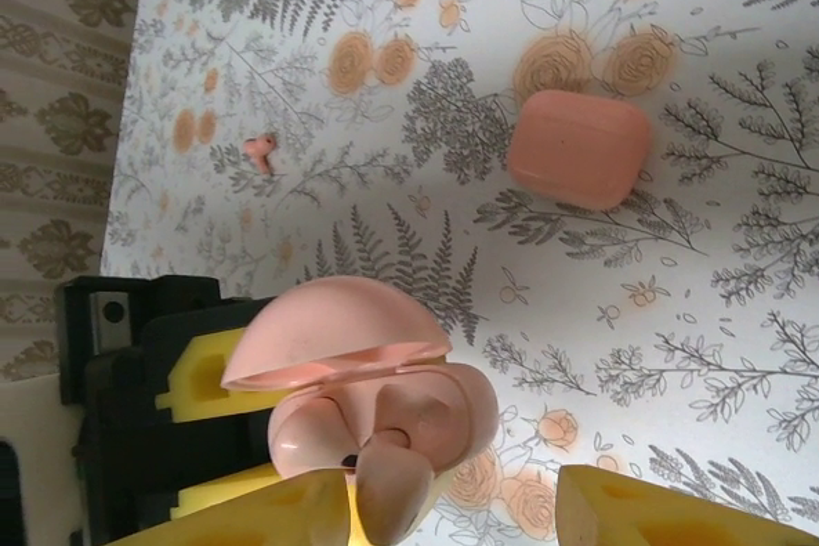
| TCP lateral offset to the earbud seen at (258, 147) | Left by 0.132 m |
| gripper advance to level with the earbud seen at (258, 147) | 0.321 m |
